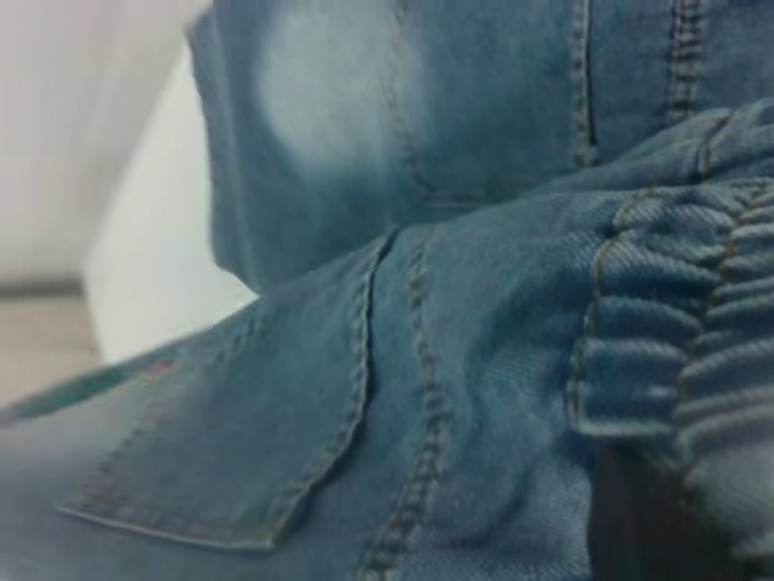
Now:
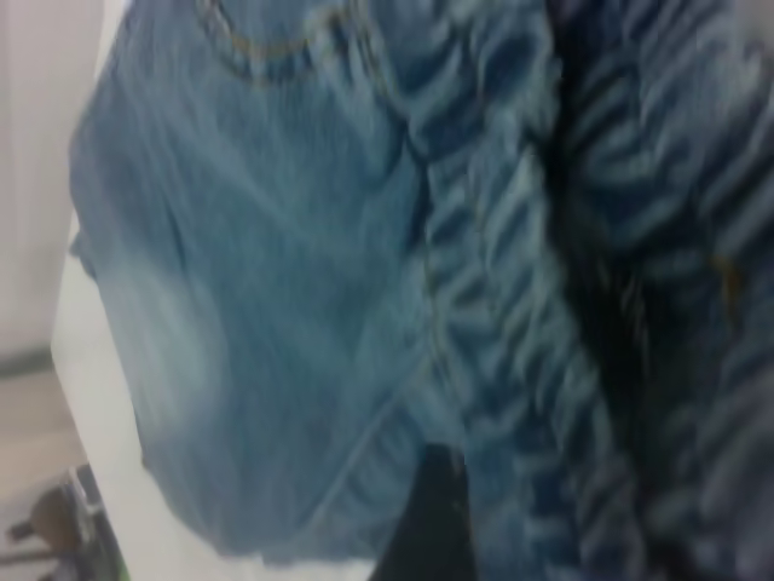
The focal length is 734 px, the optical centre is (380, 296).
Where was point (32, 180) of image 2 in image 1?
[118, 73]
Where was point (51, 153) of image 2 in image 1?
[144, 45]
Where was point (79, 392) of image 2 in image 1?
[112, 302]
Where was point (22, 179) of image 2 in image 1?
[111, 70]
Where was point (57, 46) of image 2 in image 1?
out of view
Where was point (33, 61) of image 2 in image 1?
out of view
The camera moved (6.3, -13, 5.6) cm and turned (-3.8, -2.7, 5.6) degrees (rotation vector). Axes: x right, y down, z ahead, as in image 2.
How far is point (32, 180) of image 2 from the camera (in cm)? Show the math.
Same point in image 1: (118, 73)
Lens distortion: small
With the camera's turn undone = (118, 73) rotated by (3.8, 2.7, -5.6) degrees = (128, 48)
Parallax in y = 48 - 180 = -132 px
Pixels from centre = 48 - 296 = -248 px
Depth = (focal length · move down - pixels from centre · move ahead) / parallax = (734 · (-13) - (-248) · 5.6) / (-132) = (-9542 - (-1388.8)) / (-132) = -8153.2 / (-132) = 61.8 cm
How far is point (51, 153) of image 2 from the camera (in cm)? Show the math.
Same point in image 1: (144, 45)
Lens distortion: small
With the camera's turn undone = (144, 45) rotated by (3.8, 2.7, -5.6) degrees = (151, 17)
Parallax in y = 17 - 153 = -136 px
Pixels from centre = 17 - 296 = -279 px
Depth = (focal length · move down - pixels from centre · move ahead) / parallax = (734 · (-13) - (-279) · 5.6) / (-136) = (-9542 - (-1562.4)) / (-136) = -7979.6 / (-136) = 58.7 cm
